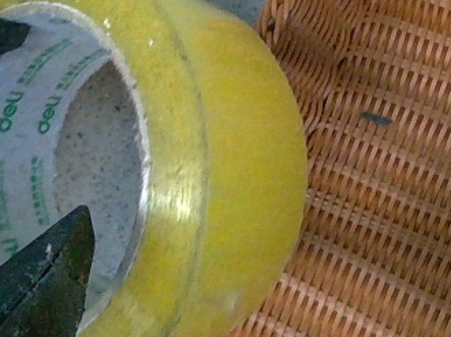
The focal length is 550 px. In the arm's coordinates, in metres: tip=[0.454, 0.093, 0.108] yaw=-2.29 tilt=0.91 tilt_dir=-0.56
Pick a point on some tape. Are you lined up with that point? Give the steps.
Tape: at (142, 107)
Going straight down, the gripper lands at: (348, 279)
Error right in the picture: about -0.032 m
Error up in the picture: about 0.024 m
Picture right, in the arm's axes = (cos(yaw), sin(yaw)) = (cos(-2.29), sin(-2.29)) = (-0.659, -0.752)
Picture up, in the arm's axes = (-sin(yaw), cos(yaw)) = (0.752, -0.659)
Move = error right * picture right + error up * picture up = -0.032 * (-0.659, -0.752) + 0.024 * (0.752, -0.659) = (0.039, 0.008) m
Goal = tip + move = (0.454, 0.093) + (0.039, 0.008) = (0.493, 0.101) m
Distance to move = sqrt(0.039^2 + 0.008^2) = 0.040 m
Lined up (within 0.02 m)? 0.040 >= 0.02, so no
